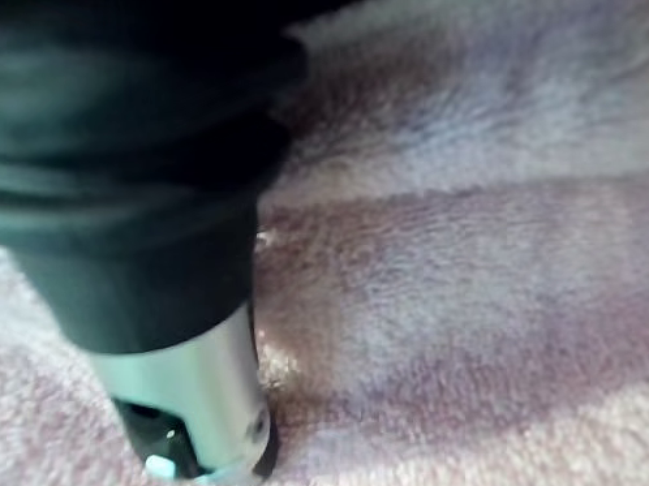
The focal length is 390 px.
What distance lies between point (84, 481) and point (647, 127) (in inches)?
5.43

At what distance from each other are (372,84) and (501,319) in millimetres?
55

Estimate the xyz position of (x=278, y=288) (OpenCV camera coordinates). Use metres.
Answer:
(-0.010, 0.010, 0.084)

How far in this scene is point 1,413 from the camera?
0.089 m

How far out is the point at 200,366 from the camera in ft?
0.202

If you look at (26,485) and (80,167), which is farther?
(26,485)

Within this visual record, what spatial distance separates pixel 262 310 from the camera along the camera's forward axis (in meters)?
0.085

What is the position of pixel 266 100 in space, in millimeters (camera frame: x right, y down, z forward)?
(-8, -19, 53)

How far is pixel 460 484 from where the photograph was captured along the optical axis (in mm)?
85

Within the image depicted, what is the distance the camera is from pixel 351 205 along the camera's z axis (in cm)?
8.1

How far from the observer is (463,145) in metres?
0.076

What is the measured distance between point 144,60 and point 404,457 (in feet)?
0.288

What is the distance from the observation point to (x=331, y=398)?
8.8 cm

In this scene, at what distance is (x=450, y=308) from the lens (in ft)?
0.271

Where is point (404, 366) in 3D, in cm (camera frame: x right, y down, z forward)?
(1.7, 2.7, 8.5)

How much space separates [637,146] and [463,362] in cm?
5.5

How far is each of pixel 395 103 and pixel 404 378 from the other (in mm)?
57

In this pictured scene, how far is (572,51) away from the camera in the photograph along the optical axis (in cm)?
7.1

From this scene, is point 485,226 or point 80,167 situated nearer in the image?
point 80,167

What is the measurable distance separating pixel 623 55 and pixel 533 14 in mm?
19

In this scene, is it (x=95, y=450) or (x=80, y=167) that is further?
(x=95, y=450)
